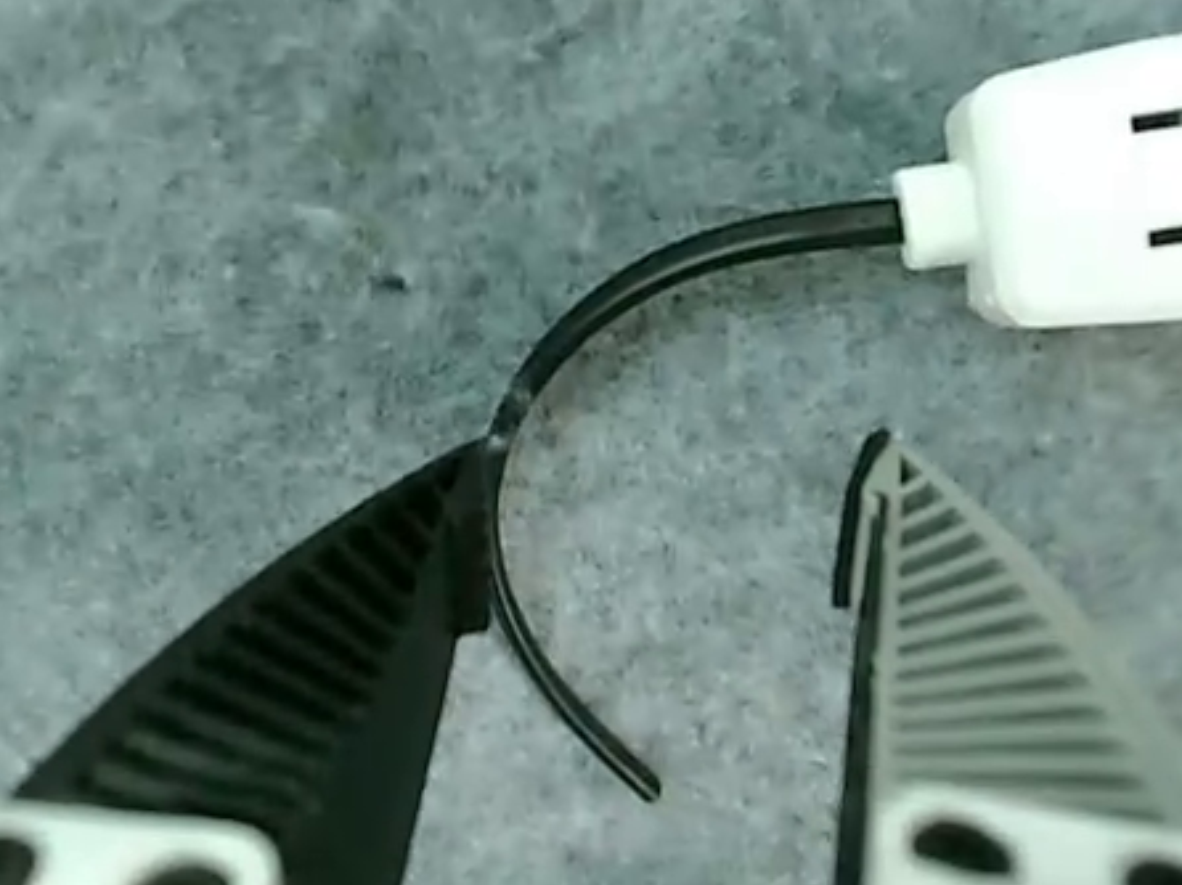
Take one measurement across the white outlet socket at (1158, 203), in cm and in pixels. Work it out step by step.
Real size ≈ 2.8 cm
Edge pixels: (1139, 42), (1173, 318)
Apparent size = sqrt((1173 - 1139)^2 + (318 - 42)^2) = 278 px
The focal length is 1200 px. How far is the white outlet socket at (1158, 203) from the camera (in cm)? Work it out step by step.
Depth = focal length * real size / apparent size = 1200 * 2.8 / 278 = 12.1 cm
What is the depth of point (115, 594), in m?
0.171
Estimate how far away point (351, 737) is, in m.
0.089
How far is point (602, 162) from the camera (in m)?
0.145
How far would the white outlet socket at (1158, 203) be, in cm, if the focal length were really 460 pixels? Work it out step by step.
Depth = focal length * real size / apparent size = 460 * 2.8 / 278 = 4.6 cm
